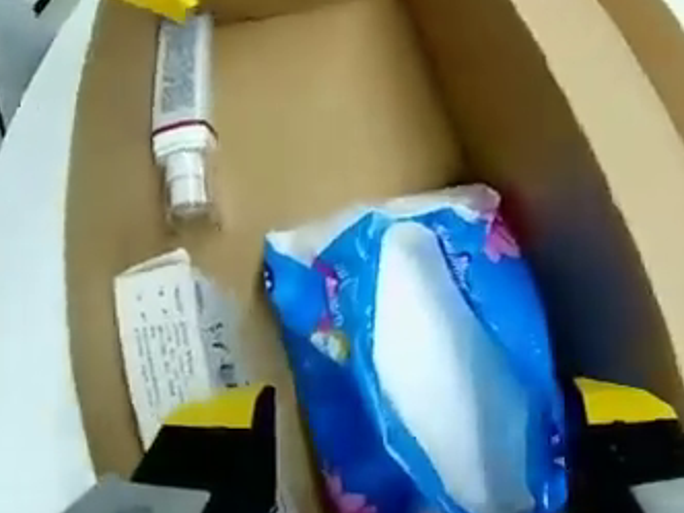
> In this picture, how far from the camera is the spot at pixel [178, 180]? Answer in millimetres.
178 millimetres
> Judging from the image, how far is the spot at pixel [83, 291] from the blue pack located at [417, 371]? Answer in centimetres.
10.2 centimetres
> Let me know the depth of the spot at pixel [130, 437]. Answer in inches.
4.4 inches
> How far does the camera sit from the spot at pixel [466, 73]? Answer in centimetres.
17.7 centimetres
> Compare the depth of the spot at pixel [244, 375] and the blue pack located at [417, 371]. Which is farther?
The spot at pixel [244, 375]
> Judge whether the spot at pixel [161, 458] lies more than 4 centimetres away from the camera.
Yes
